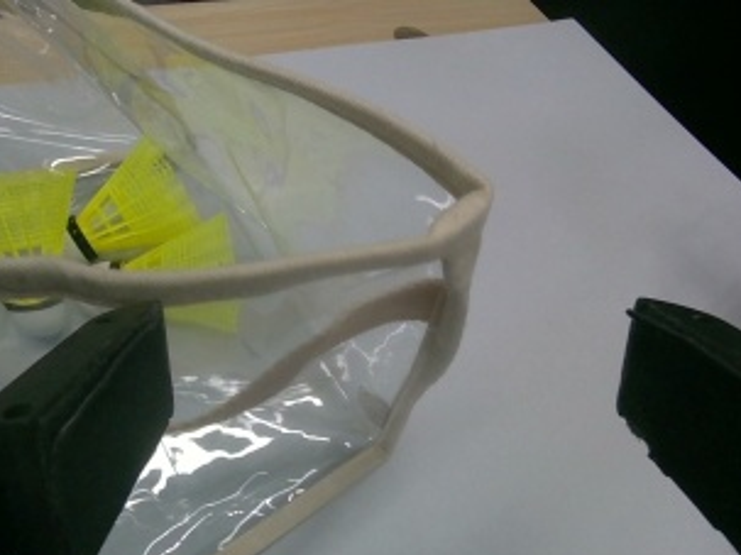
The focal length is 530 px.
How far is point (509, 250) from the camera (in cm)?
41.3
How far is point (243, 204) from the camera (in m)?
0.351
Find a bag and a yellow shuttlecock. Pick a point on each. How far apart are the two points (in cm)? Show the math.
Bag: pixel (341, 209), depth: about 38.2 cm
Yellow shuttlecock: pixel (143, 211), depth: about 28.6 cm
Difference across the image: about 10.8 cm
Depth difference = 38.2 - 28.6 = 9.6 cm
Total distance = sqrt(difference across the image^2 + depth difference^2) = sqrt(10.8^2 + 9.6^2) = 14.4 cm
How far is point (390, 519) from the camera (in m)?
0.279
